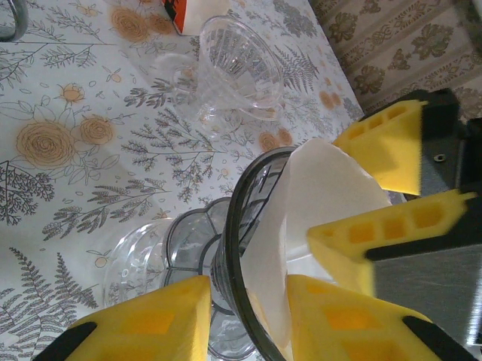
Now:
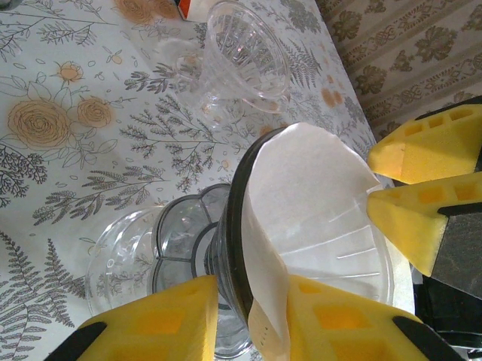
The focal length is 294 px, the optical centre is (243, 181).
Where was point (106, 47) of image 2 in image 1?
[105, 66]
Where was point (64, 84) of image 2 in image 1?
[67, 105]
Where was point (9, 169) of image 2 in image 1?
[19, 189]
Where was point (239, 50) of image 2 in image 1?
[233, 61]
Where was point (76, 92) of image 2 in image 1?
[79, 112]
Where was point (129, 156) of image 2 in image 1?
[131, 169]
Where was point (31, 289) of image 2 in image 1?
[43, 301]
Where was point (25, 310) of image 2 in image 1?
[38, 321]
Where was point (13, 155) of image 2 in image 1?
[22, 175]
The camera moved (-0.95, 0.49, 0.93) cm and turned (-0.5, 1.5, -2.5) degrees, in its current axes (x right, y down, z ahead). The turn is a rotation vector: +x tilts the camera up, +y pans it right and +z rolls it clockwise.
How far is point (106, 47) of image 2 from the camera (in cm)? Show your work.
Same point in image 1: (105, 66)
Lens distortion: small
With the camera's turn undone = (105, 66) rotated by (0.5, -1.5, 2.5) degrees = (100, 55)
Disparity in y = 55 − 47 = 8 px, too small to triangulate
Estimated depth ≈ 27.5 cm
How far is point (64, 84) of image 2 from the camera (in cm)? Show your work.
Same point in image 1: (67, 105)
Lens distortion: small
With the camera's turn undone = (67, 105) rotated by (0.5, -1.5, 2.5) degrees = (60, 93)
Disparity in y = 93 − 84 = 9 px, too small to triangulate
Estimated depth ≈ 23.9 cm
